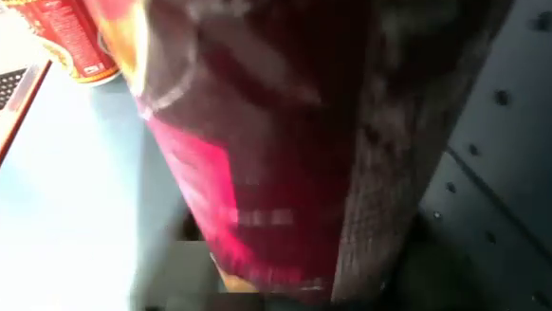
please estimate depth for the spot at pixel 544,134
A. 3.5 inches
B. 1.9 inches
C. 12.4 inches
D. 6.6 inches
A.
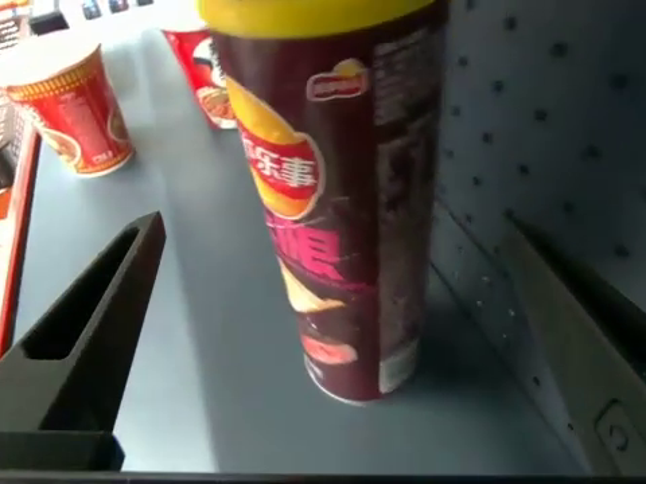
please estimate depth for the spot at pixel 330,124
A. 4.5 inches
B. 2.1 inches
A.
